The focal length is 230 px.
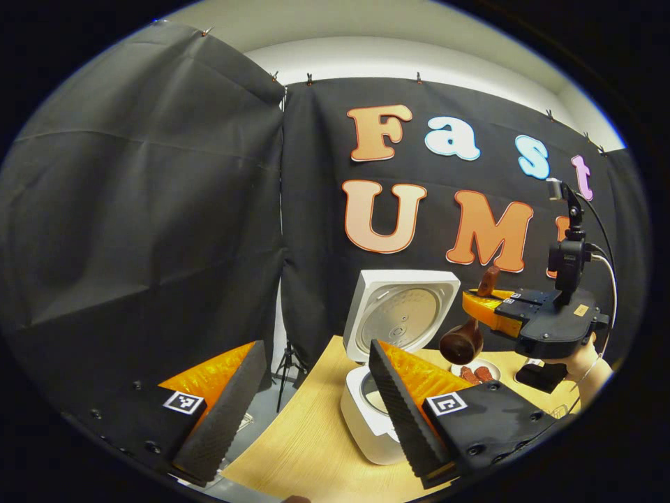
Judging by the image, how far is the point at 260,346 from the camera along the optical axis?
5.38 inches

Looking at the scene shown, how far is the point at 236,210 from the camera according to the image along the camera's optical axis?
2.282 feet

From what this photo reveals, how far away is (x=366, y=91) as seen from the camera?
761 mm

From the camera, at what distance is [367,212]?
859 millimetres

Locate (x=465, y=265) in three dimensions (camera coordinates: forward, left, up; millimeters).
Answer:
(741, -493, -60)

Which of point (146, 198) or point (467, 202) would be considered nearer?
point (146, 198)

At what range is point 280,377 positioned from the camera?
1204mm

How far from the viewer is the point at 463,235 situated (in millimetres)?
725

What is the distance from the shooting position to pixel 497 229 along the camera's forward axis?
0.676 m

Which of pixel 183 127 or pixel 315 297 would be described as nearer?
pixel 183 127

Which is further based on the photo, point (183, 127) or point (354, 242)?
point (354, 242)

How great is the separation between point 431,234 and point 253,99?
94.3 cm

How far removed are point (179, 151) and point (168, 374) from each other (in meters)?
0.708

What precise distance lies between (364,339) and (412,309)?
11.8 cm

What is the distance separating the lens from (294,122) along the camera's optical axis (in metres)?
0.907

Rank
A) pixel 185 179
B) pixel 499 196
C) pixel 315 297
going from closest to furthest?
pixel 185 179
pixel 499 196
pixel 315 297

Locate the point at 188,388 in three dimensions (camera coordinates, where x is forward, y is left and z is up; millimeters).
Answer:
(72, 70, -77)

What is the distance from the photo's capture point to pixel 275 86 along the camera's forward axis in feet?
2.607

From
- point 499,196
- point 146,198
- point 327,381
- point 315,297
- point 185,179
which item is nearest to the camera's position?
point 146,198

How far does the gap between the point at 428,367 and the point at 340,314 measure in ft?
3.050

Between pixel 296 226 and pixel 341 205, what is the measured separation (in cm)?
22.8

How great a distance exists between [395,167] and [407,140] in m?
0.142

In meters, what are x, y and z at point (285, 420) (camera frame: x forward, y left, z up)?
(0.373, 0.106, -0.455)
